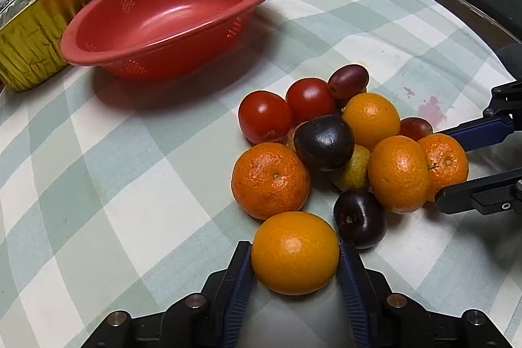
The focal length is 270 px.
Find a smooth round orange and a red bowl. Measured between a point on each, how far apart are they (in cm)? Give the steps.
Smooth round orange: at (294, 247), depth: about 10.2 cm
Red bowl: at (171, 17), depth: about 22.7 cm
Difference in the image plane: about 23.9 cm
Depth difference = 22.7 - 10.2 = 12.5 cm
Distance = sqrt(difference in the image plane^2 + depth difference^2) = sqrt(23.9^2 + 12.5^2) = 27.0 cm
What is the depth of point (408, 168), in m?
0.11
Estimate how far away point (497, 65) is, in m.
0.23
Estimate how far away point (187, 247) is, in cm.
13.3
